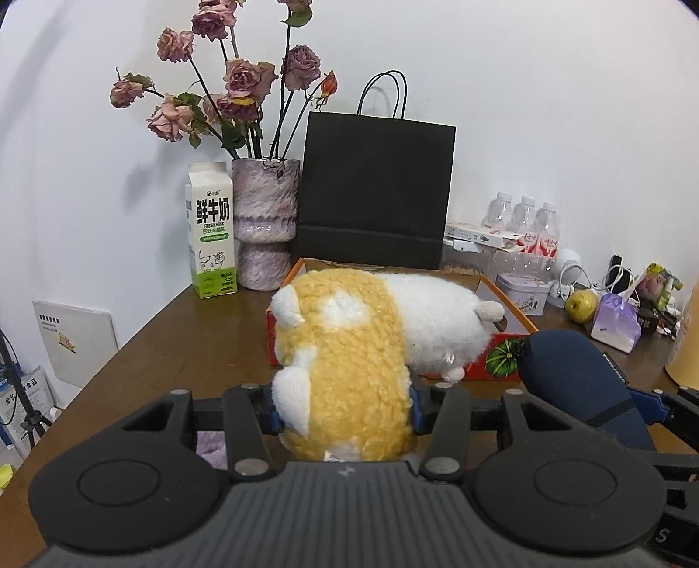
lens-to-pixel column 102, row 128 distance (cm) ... 56
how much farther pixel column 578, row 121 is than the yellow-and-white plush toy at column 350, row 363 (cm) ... 44
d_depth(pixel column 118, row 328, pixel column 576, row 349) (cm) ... 62
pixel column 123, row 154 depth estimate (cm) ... 59
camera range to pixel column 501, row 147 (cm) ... 59
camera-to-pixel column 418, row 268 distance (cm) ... 57
